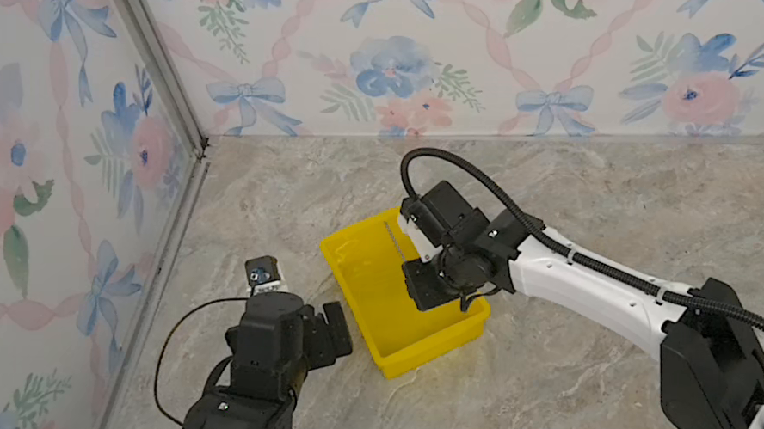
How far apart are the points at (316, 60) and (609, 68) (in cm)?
51.6
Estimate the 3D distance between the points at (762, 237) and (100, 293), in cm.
105.3
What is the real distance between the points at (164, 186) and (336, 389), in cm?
53.1
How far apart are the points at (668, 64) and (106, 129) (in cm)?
92.7
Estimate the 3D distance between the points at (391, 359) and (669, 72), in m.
0.70
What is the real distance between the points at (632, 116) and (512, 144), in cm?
23.8
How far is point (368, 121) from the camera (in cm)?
123.3
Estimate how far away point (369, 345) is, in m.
0.88
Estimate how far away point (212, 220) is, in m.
1.11
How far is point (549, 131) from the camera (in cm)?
125.5
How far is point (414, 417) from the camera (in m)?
0.89
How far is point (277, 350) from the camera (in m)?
0.62
